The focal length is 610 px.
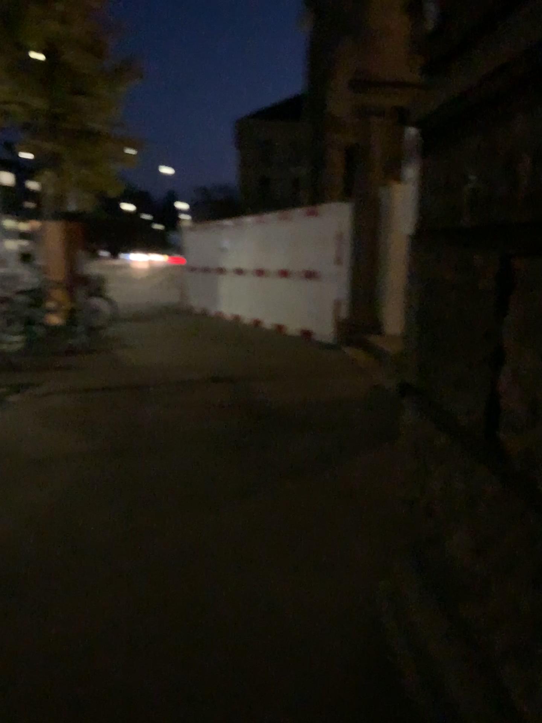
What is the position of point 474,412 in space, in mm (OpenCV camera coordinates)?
(514, 148, 1534)

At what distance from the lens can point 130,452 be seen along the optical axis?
4266 mm

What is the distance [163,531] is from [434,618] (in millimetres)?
1597

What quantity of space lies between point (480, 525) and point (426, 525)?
1.51 feet

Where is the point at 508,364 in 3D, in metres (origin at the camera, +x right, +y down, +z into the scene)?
(0.53, 0.02, 1.36)

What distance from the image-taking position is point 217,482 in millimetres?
3686

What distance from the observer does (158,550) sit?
9.33 ft

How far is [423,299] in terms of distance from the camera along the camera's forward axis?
6.36ft

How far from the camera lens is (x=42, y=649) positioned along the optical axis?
214cm

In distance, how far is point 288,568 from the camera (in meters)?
2.68

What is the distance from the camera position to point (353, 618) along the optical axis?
7.55 feet

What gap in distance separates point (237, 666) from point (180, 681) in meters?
0.19

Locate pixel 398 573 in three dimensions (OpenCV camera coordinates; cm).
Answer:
(47, 81, 226)

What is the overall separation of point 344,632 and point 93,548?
129 cm

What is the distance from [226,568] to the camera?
268cm

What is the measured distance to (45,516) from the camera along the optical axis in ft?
10.6

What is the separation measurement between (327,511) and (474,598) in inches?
69.8
